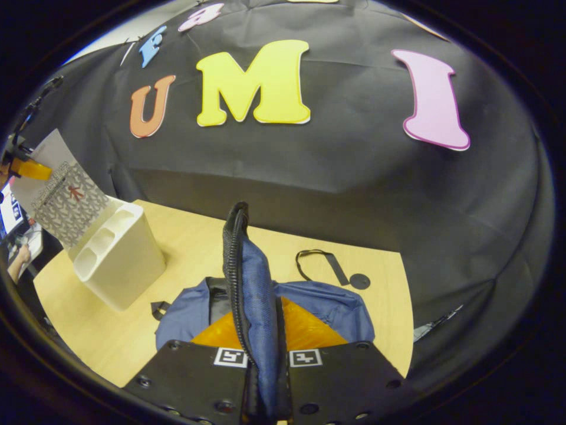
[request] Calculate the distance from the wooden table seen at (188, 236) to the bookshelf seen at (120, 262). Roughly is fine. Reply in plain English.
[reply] About 28cm apart.
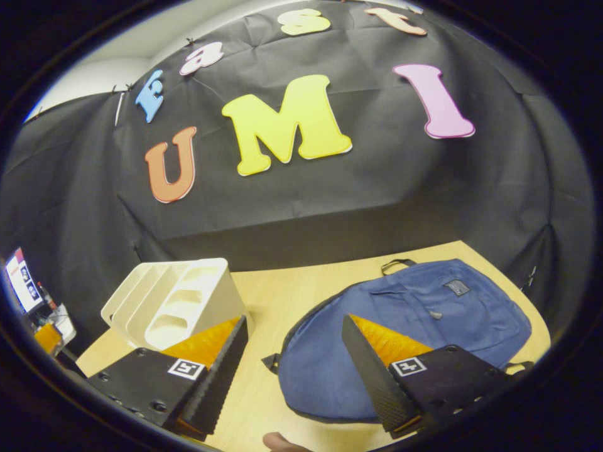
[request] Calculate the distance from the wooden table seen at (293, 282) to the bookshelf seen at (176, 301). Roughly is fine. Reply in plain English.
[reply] About 33cm apart.
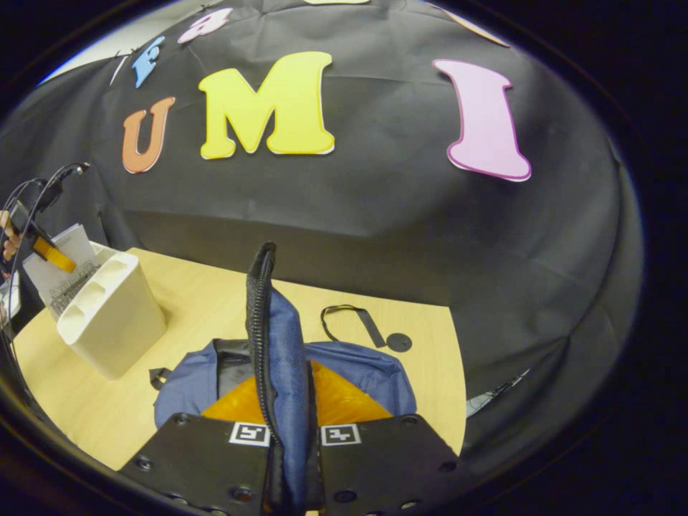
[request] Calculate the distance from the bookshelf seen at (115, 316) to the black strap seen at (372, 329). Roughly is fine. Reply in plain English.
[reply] About 51cm apart.
